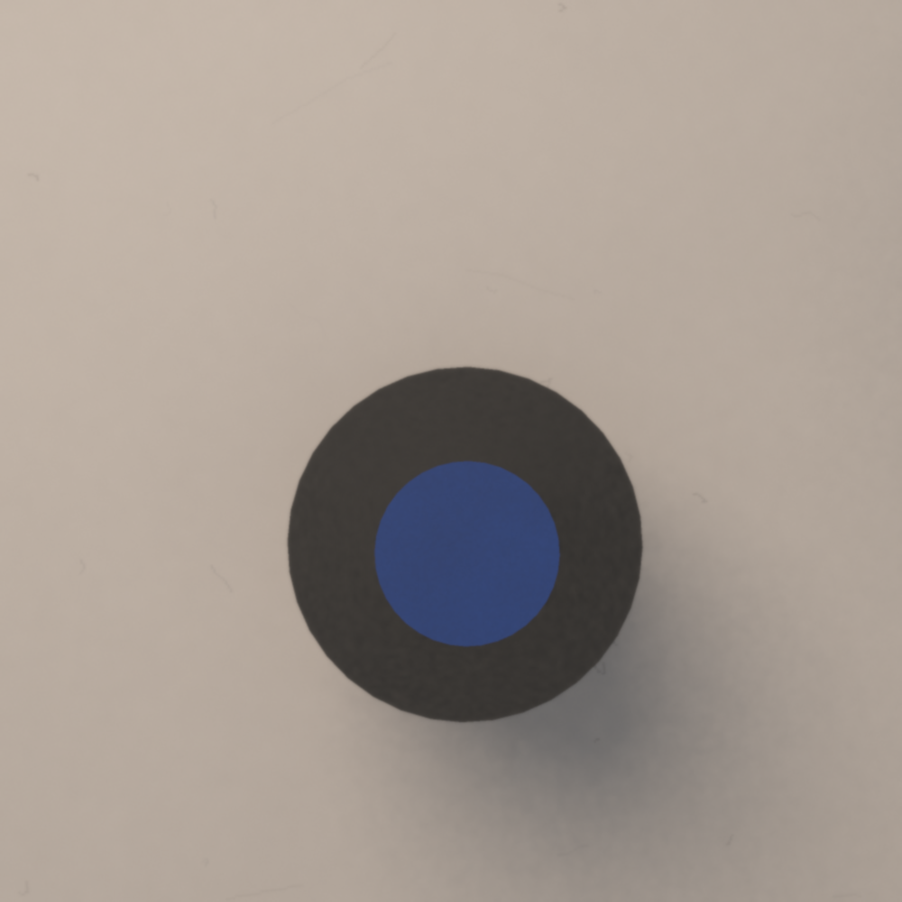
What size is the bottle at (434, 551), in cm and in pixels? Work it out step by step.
Real size: about 6.6 cm
Edges: (293, 587), (636, 501)
Size in the image = sqrt((636 - 293)^2 + (587 - 501)^2) = 354 px
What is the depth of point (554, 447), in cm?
37.6
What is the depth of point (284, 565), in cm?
51.8
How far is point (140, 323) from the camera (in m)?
0.519
